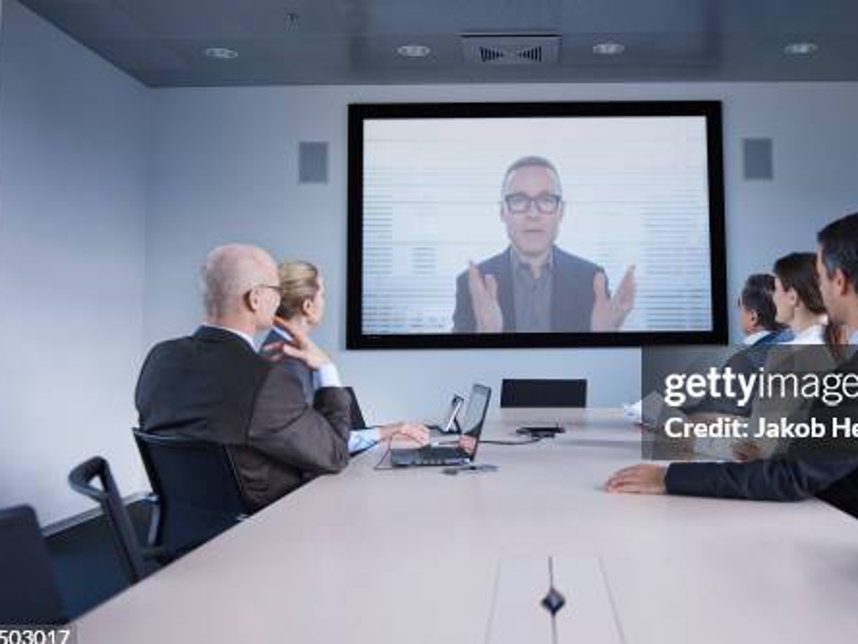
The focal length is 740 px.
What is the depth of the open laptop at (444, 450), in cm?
233.0
